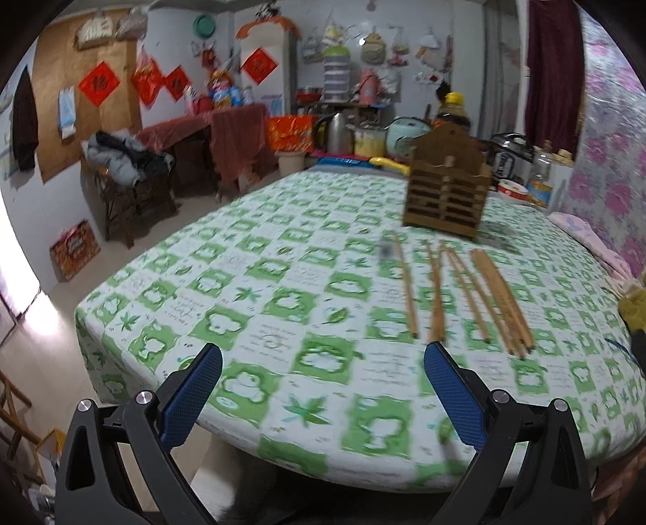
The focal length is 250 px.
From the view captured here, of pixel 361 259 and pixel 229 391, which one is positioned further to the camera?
pixel 361 259

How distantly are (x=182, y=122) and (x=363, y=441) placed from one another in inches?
76.99

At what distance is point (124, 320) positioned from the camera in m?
0.173

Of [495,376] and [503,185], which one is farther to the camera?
[503,185]

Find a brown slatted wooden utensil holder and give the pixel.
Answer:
(446,189)

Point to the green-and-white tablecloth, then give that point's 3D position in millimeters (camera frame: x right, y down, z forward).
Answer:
(282, 303), at (-34, 23, 202)

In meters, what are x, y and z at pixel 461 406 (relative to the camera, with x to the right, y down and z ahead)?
(0.050, 0.047, 0.071)

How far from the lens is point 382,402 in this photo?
139mm

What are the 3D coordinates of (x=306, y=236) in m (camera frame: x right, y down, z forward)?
(-0.020, -0.045, 0.284)

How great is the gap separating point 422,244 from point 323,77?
97.20 inches

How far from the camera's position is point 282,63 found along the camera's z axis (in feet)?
5.675

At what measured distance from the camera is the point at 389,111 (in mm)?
2108

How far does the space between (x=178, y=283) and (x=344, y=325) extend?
0.163m

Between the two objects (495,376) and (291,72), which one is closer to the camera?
(495,376)

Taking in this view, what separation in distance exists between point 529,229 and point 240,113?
1.986 metres

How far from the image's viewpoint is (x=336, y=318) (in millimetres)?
193

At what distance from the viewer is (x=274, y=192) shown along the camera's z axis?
1.265ft

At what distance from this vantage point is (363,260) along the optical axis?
257mm

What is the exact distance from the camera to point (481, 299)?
0.231m
